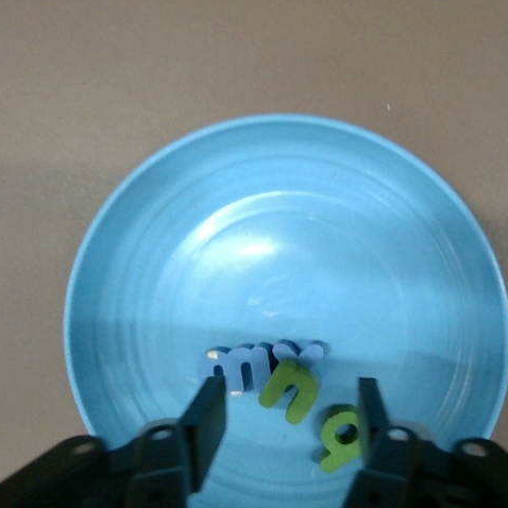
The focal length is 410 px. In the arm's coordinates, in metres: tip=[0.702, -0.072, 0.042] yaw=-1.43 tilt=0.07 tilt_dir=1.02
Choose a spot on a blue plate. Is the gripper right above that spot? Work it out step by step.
Blue plate: pixel (271, 229)
Spot straight below the gripper: (296, 390)
Offset right in the picture ~ -0.012 m
Offset up in the picture ~ 0.074 m
Picture right, in the arm's axes = (cos(yaw), sin(yaw)) = (cos(-1.43), sin(-1.43)) = (0.140, -0.990)
Picture up, in the arm's axes = (-sin(yaw), cos(yaw)) = (0.990, 0.140)
Move = offset right * picture right + offset up * picture up = -0.012 * (0.140, -0.990) + 0.074 * (0.990, 0.140) = (0.072, 0.022) m
Target = tip + move = (0.702, -0.072) + (0.072, 0.022) = (0.774, -0.050) m
Length of the move = sqrt(0.072**2 + 0.022**2) = 0.075 m
Lined up (within 0.02 m)? 0.075 >= 0.02, so no
